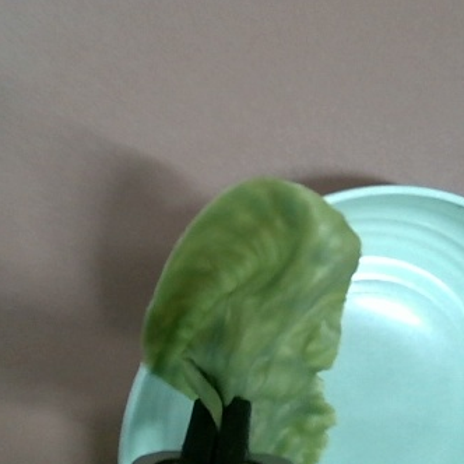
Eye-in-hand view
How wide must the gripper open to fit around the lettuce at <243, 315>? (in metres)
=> 0.056 metres.
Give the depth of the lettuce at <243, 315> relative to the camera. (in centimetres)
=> 14.9 centimetres.
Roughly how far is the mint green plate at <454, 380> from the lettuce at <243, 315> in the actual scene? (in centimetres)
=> 12.5 centimetres.
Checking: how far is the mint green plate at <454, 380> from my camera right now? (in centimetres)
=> 22.9 centimetres.
